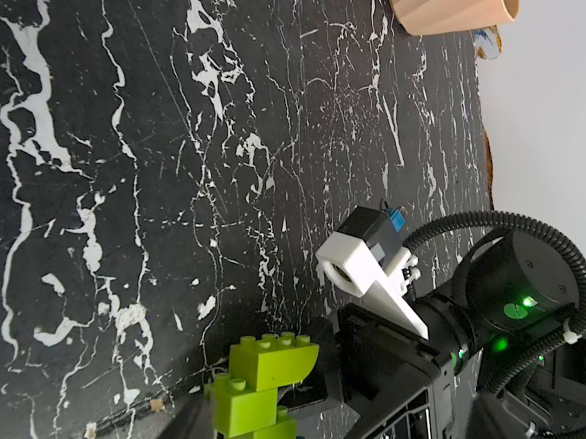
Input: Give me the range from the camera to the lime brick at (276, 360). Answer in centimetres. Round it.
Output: 25 centimetres
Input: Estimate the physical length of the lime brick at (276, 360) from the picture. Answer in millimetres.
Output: 56 millimetres
